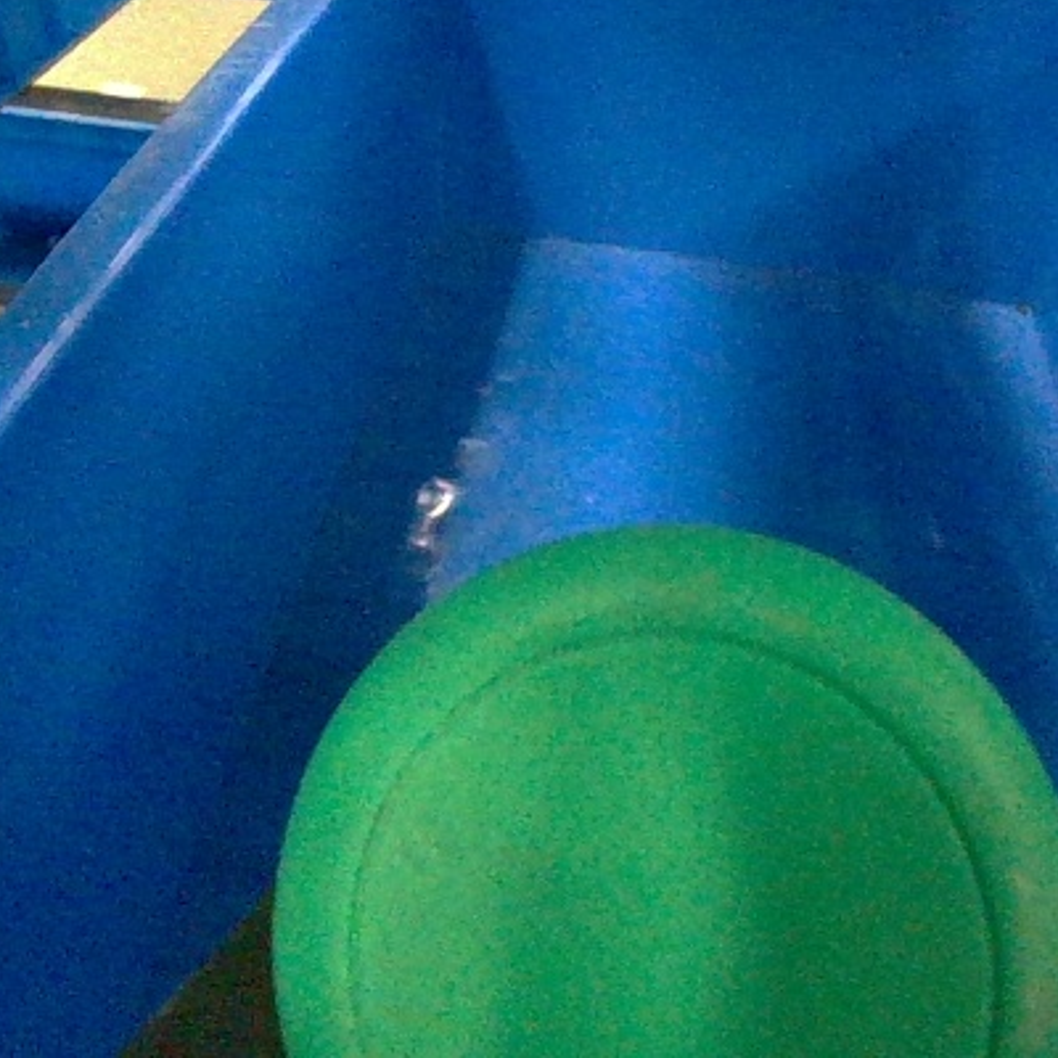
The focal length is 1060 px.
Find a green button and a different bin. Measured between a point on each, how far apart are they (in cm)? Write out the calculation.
Green button: at (681, 808), depth ≈ 6.4 cm
Different bin: at (25, 453), depth ≈ 18.9 cm
Offset in the image plane ≈ 10.7 cm
Depth offset = 18.9 − 6.4 = 12.5 cm
Total distance = √(offset in the image plane² + depth offset²) = √(10.7² + 12.5²) = 16.5 cm
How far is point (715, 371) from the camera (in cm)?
48.6
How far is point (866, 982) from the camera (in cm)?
6.2
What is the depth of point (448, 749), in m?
0.066
